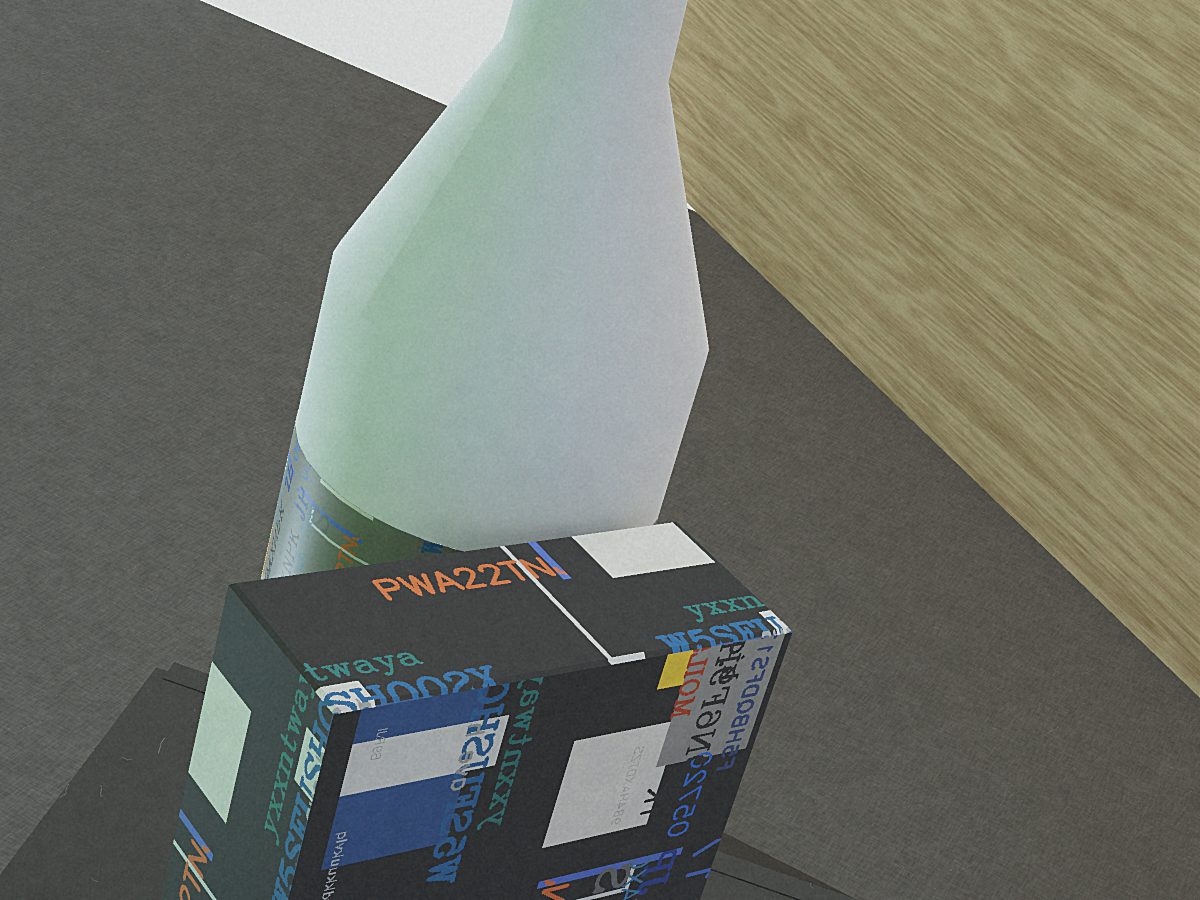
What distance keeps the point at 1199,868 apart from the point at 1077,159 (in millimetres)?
1266

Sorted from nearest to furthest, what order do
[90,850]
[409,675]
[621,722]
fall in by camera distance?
[409,675], [621,722], [90,850]

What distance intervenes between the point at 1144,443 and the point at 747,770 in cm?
101.6

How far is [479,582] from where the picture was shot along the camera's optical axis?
1.436ft

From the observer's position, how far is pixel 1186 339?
3946 mm

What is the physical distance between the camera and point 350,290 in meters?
0.463

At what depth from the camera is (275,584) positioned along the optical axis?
42.1 cm

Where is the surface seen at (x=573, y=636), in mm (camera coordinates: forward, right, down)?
(430, -5, 33)

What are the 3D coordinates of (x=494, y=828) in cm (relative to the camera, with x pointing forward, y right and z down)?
(43.3, -1.9, 6.6)

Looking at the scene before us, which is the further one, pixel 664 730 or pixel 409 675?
pixel 664 730

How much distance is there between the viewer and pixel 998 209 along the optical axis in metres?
4.340

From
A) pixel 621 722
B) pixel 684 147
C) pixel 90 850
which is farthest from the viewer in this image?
pixel 684 147

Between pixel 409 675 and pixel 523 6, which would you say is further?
pixel 523 6

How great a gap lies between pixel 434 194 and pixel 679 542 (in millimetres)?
80

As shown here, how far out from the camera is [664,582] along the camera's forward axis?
1.489 feet

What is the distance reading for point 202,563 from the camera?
11.650ft

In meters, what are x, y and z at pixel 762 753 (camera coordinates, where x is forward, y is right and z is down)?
(3.488, 0.230, 0.430)

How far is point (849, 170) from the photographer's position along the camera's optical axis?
471.9 cm

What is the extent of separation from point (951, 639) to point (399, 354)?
3513 mm

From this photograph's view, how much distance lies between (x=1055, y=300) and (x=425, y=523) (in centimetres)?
384.8

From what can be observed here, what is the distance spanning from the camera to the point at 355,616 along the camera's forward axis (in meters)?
0.418

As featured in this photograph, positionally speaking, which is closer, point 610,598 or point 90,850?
point 610,598

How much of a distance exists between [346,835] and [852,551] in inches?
145.29
